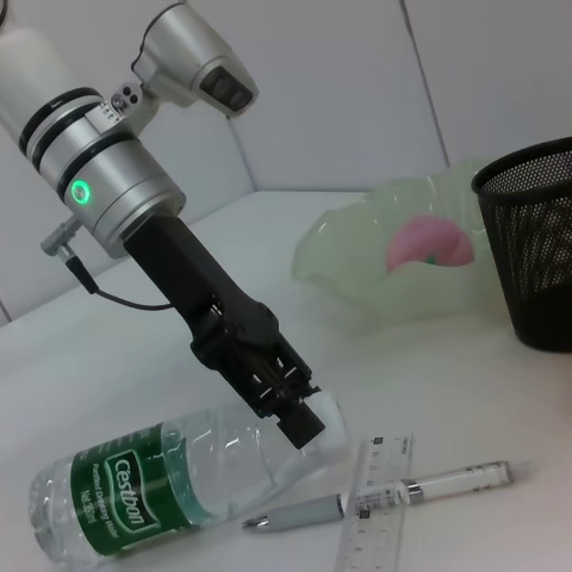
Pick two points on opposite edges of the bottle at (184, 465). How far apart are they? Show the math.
Real size ≈ 6.2 cm
Opposite edges: (169, 421), (206, 527)
Apparent size = √((206 − 169)² + (527 − 421)²) = 112 px
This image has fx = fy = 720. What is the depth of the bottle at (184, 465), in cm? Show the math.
Depth = focal length × real size / apparent size = 720 × 6.2 / 112 = 39.9 cm
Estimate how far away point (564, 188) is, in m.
0.383
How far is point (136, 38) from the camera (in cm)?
97.4
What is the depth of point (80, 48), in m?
0.941
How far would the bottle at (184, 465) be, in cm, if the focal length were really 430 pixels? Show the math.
Depth = focal length × real size / apparent size = 430 × 6.2 / 112 = 23.8 cm
